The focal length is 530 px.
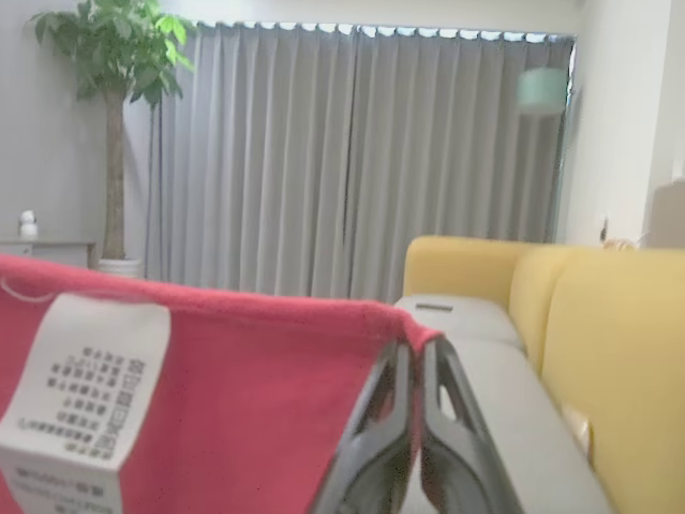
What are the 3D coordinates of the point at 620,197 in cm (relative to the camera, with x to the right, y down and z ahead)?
(111.2, -24.2, 202.5)

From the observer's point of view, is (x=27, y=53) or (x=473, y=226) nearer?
(x=27, y=53)

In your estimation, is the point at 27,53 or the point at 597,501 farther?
the point at 27,53

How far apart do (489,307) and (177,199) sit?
9.060ft

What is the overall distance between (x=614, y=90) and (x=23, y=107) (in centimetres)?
300.9

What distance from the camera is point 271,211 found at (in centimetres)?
413.1

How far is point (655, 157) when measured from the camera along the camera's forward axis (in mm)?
1685

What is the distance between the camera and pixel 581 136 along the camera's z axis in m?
3.00

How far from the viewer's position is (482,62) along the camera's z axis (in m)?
3.77

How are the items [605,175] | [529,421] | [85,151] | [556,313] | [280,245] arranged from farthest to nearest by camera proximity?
[280,245] → [85,151] → [605,175] → [556,313] → [529,421]

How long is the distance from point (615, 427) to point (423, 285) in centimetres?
223.8

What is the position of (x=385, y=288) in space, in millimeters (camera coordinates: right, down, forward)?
(322, 233, 3928)

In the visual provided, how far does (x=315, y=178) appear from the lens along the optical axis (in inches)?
159.56

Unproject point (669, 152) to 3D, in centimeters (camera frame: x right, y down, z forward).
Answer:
(108.9, -35.4, 167.3)

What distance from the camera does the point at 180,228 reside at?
14.097ft

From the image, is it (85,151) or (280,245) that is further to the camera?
(280,245)

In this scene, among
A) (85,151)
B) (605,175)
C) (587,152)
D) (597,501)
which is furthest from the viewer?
(85,151)

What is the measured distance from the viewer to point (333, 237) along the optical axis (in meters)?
4.02

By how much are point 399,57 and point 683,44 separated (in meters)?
2.45

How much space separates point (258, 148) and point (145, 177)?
2.951 feet

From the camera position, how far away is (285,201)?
13.463 feet

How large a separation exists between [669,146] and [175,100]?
358.4cm

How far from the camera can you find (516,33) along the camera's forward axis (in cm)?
368.8
